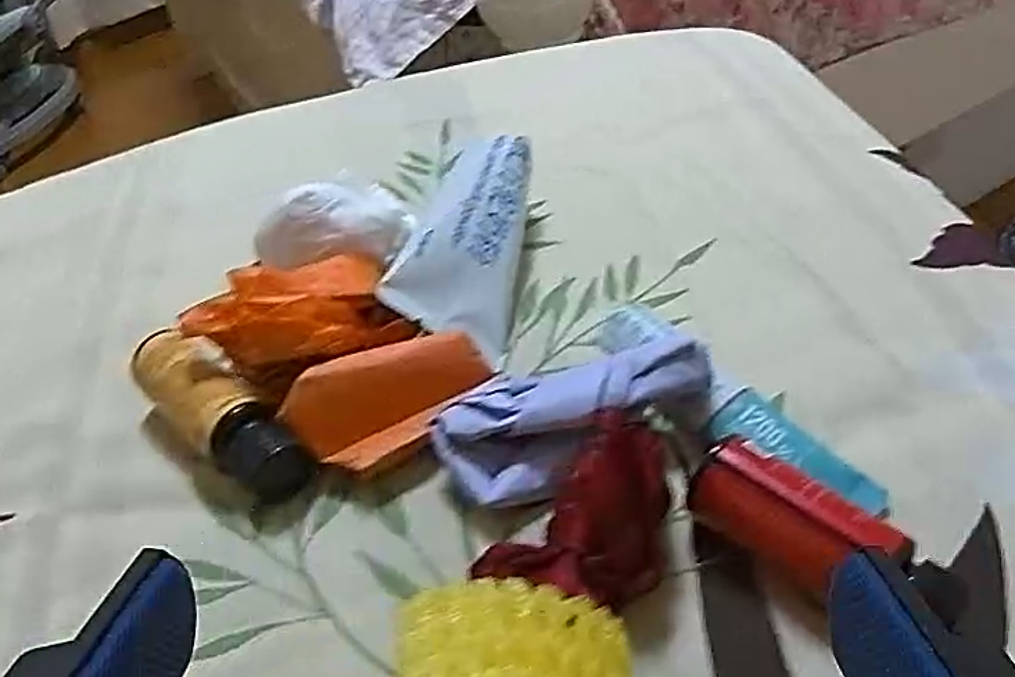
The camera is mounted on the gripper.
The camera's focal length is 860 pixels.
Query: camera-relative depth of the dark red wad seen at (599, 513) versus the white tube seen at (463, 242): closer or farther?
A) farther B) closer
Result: B
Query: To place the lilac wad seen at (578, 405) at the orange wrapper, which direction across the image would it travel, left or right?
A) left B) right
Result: A
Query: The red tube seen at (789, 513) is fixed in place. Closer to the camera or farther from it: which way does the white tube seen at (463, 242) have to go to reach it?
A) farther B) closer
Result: B
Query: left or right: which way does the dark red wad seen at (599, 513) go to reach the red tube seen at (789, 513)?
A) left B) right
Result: B
